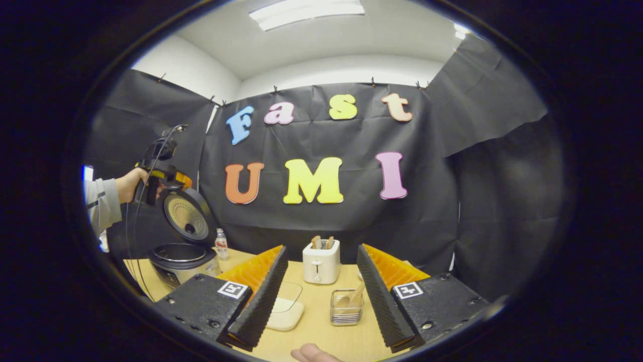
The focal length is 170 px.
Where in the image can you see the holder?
(346, 312)

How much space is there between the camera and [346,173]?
0.926 metres

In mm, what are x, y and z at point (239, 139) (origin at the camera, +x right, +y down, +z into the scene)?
(-611, -380, 1055)

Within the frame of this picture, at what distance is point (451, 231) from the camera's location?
0.706m

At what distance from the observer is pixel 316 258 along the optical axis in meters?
0.506

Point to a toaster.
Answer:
(321, 261)

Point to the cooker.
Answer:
(181, 259)

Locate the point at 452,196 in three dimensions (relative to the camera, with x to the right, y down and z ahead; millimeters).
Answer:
(786, 84, 734)

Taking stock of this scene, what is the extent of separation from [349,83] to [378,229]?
3.914 feet

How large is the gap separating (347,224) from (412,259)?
0.494 metres

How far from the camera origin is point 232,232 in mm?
920

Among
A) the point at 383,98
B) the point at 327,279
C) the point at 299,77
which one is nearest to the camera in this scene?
the point at 327,279

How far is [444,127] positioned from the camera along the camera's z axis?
769mm

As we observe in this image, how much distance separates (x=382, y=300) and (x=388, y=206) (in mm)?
847

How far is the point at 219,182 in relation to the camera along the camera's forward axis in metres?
0.998

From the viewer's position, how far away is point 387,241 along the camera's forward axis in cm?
82.0

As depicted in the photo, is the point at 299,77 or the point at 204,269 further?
the point at 299,77

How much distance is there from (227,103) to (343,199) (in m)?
1.411

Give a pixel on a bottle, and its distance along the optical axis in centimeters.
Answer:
(221, 245), 63.1 centimeters

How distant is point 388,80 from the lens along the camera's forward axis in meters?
1.009
